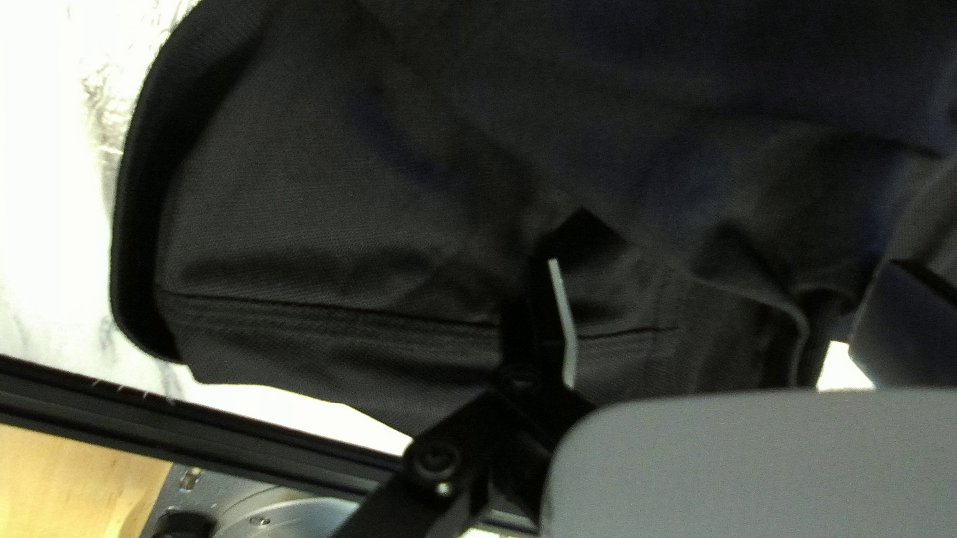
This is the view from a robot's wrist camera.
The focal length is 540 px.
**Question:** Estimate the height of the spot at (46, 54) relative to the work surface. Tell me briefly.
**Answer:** It's 0.0 cm up.

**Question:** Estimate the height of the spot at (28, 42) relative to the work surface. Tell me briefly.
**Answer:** Its height is 0.0 cm.

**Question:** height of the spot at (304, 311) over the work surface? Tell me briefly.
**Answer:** Its height is 4.1 cm.

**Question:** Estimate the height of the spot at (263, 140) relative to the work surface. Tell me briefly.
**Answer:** It's 3.1 cm up.

